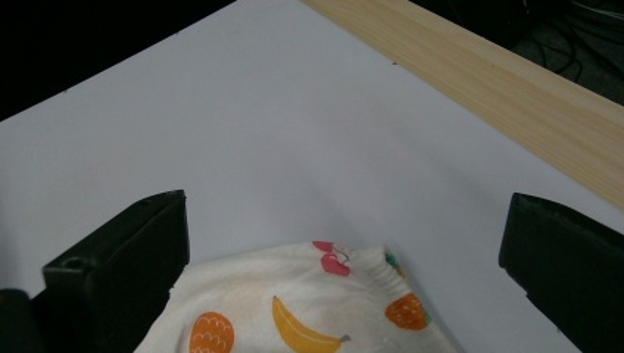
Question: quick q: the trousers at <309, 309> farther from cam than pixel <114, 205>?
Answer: No

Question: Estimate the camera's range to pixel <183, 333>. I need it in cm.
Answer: 17.4 cm

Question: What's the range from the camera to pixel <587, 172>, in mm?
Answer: 213 mm

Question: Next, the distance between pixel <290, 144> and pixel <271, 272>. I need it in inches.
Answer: 3.8 in

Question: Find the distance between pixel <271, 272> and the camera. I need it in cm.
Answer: 18.0 cm

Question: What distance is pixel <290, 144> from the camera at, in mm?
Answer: 236 mm

